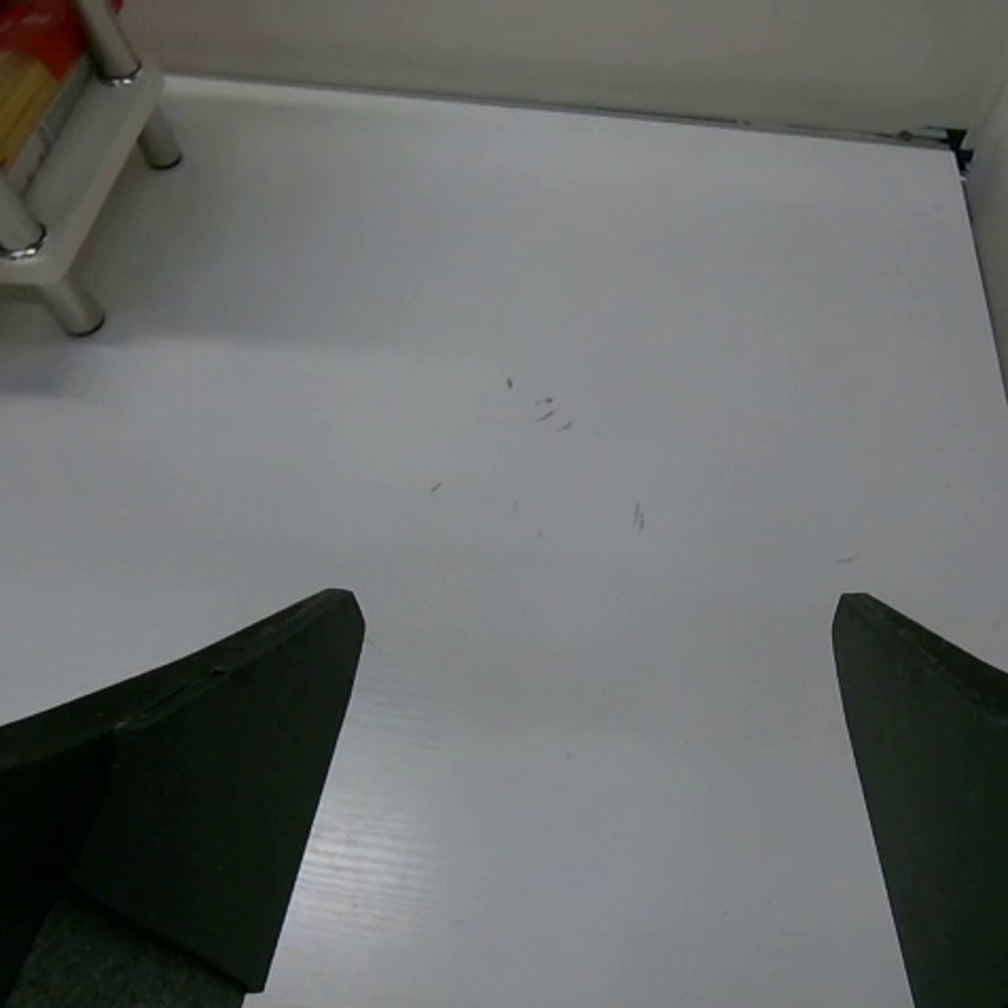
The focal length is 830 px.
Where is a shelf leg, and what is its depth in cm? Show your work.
Location: (64, 297)
Edge pixels: (55, 284), (93, 332)
Apparent size = √((93 − 55)² + (332 − 284)²) = 61 px
Actual size ≈ 3.5 cm
Distance from the camera = focal length × actual size ÷ apparent size = 830 × 3.5 ÷ 61 = 47.6 cm
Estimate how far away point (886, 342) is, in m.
0.56
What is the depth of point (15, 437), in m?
0.47
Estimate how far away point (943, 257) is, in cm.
60.6
